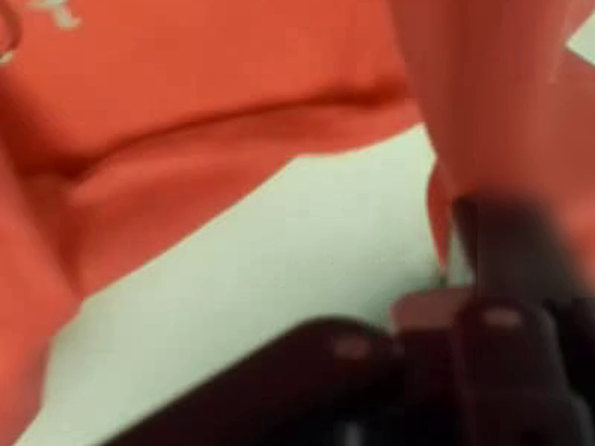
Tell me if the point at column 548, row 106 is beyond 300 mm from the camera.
no
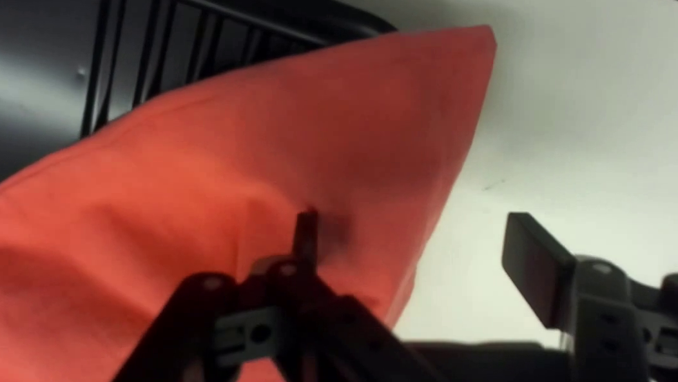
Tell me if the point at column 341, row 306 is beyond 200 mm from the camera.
no
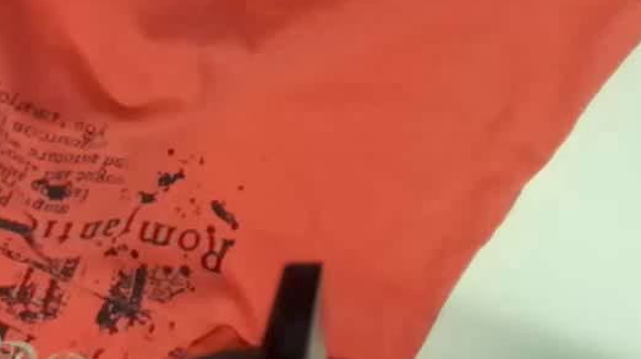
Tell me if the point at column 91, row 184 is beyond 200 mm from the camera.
yes
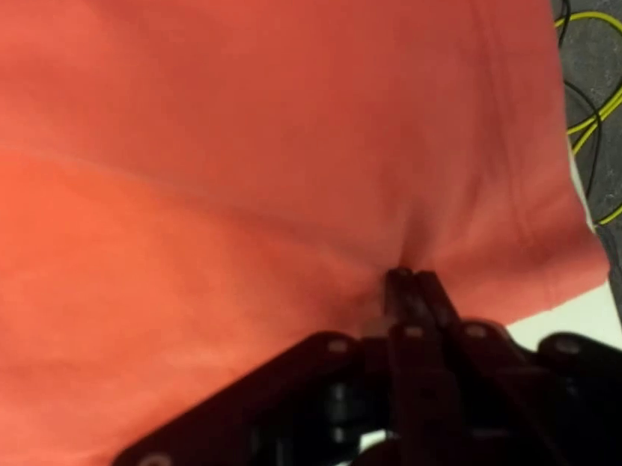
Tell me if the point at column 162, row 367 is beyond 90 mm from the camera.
yes
